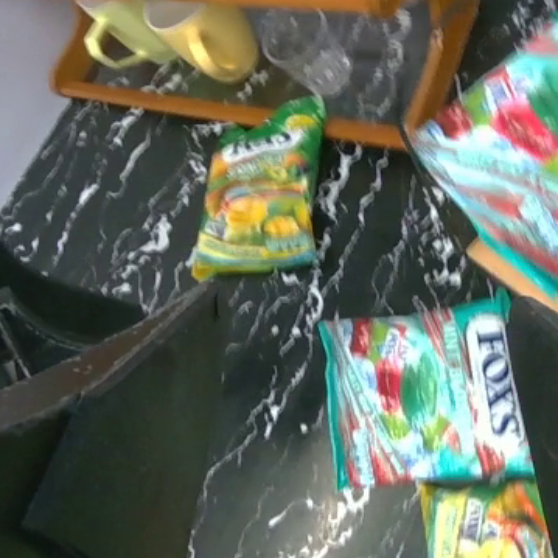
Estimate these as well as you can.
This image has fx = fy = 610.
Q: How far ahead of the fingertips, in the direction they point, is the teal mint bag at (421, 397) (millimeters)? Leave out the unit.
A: 115
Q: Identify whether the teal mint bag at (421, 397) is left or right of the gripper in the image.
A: right
